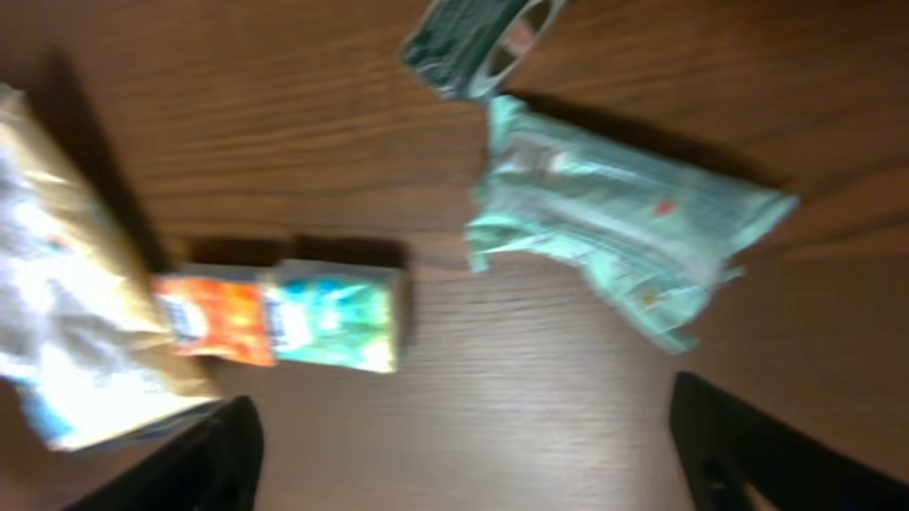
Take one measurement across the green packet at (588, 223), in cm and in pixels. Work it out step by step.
Real size ≈ 12.5 cm
Edge pixels: (480, 185), (734, 275)
Size in pixels = √((734 - 480)² + (275 - 185)²) = 269 px
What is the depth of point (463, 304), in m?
0.251
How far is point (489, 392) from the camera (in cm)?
26.4
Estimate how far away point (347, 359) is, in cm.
24.6
